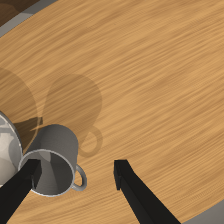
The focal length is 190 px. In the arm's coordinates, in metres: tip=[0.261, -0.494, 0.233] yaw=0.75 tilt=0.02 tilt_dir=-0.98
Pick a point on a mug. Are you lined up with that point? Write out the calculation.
Mug: pixel (53, 163)
Spot straight below the gripper: (84, 102)
Error right in the image ≈ -0.068 m
Error up in the image ≈ -0.132 m
Image right, in the arm's axes = (cos(yaw), sin(yaw)) = (cos(0.75), sin(0.75)) = (0.732, 0.682)
Image up, in the arm's axes = (-sin(yaw), cos(yaw)) = (-0.682, 0.732)
Move = error right * image right + error up * image up = -0.068 * (0.732, 0.682) + (-0.132) * (-0.682, 0.732) = (0.040, -0.143) m
New position = tip + move = (0.261, -0.494) + (0.040, -0.143) = (0.301, -0.637) m
Distance to move = sqrt(0.040^2 + (-0.143)^2) = 0.148 m
Lined up (within 0.02 m)? 0.148 >= 0.02, so no
